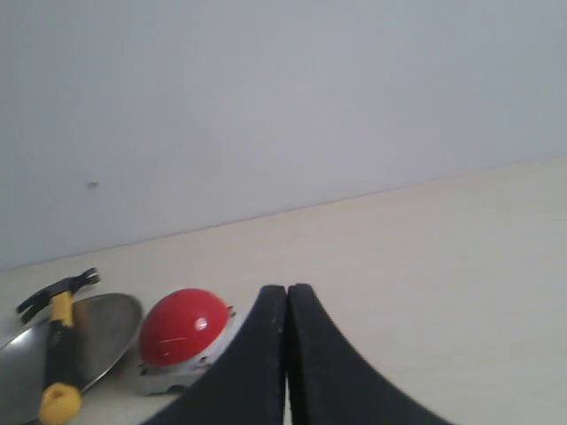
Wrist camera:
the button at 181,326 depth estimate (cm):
41.0
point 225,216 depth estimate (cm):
72.6
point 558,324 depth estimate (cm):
37.1
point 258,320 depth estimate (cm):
9.4
